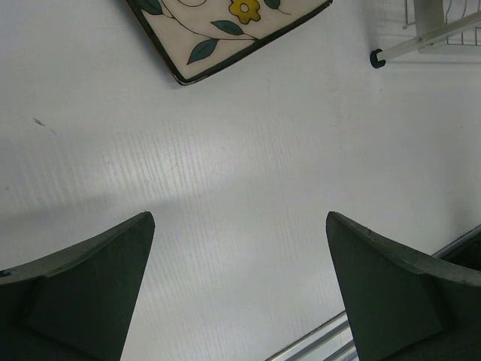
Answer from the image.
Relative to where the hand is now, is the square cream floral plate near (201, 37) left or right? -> left
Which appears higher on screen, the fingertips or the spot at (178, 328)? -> The fingertips are higher in the shot.
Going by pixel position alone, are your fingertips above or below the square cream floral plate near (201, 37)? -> The fingertips appear below the square cream floral plate near (201, 37) in the camera image.
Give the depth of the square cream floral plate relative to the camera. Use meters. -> I'd say 0.251 m.
